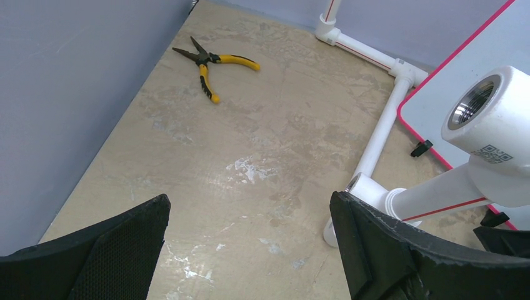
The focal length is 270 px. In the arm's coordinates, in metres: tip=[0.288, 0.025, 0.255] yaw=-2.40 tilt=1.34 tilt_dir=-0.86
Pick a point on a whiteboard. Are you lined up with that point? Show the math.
Whiteboard: at (495, 47)
Where the gripper would land if lowered vertically: (240, 256)
Error right in the picture ≈ 0.329 m
Error up in the picture ≈ 0.251 m
Picture right, in the arm's axes = (cos(yaw), sin(yaw)) = (cos(-2.40), sin(-2.40)) = (-0.737, -0.675)
Picture up, in the arm's axes = (-sin(yaw), cos(yaw)) = (0.675, -0.737)
Move = error right × picture right + error up × picture up = 0.329 × (-0.737, -0.675) + 0.251 × (0.675, -0.737) = (-0.073, -0.407) m
Target = tip + move = (0.288, 0.025) + (-0.073, -0.407) = (0.215, -0.382) m
Length of the move = √((-0.073)² + (-0.407)²) = 0.413 m
Lined up (within 0.02 m)? 0.413 ≥ 0.02, so no
